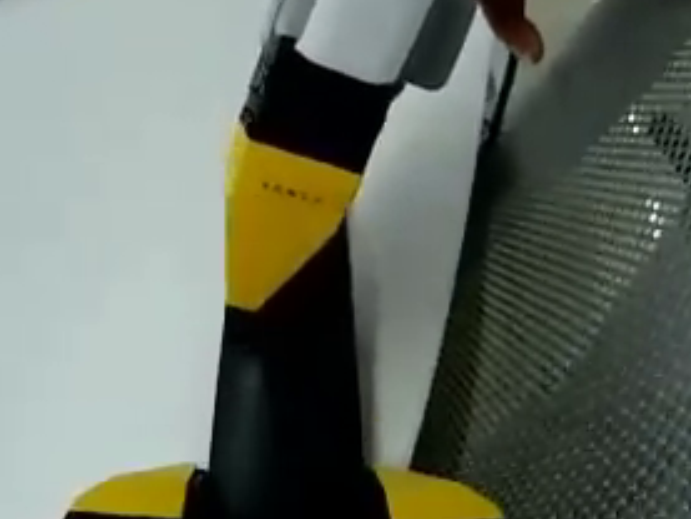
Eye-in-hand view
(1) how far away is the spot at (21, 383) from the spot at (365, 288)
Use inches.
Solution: 4.6
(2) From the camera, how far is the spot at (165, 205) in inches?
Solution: 7.7
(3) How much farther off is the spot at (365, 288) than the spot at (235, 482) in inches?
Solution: 2.8
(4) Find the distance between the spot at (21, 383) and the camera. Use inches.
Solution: 5.5
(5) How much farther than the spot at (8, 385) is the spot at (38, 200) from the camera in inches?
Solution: 2.2
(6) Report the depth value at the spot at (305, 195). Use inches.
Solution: 4.0
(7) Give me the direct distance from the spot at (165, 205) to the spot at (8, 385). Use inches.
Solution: 3.6
